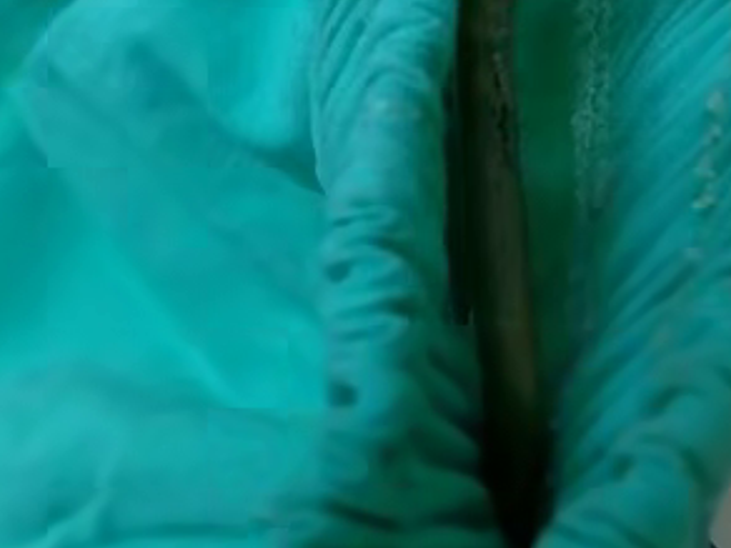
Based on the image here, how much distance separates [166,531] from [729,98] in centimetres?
7.1

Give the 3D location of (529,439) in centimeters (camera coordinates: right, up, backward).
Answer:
(1.1, -1.1, -6.8)

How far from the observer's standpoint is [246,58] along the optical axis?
115 mm

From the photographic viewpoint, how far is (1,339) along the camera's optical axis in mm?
122

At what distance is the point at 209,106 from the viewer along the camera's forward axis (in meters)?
0.12

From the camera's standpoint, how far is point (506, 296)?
0.07m

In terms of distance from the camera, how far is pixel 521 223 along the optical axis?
73 mm

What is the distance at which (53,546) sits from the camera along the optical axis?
107 millimetres

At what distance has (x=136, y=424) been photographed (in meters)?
0.11

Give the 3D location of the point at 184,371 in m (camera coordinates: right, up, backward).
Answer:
(-0.021, -0.011, -0.115)

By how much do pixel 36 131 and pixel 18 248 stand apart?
0.01 metres

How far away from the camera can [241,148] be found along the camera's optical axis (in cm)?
11.4

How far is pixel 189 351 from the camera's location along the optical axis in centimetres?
11.6

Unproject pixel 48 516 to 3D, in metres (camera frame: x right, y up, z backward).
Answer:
(-0.035, -0.027, -0.108)
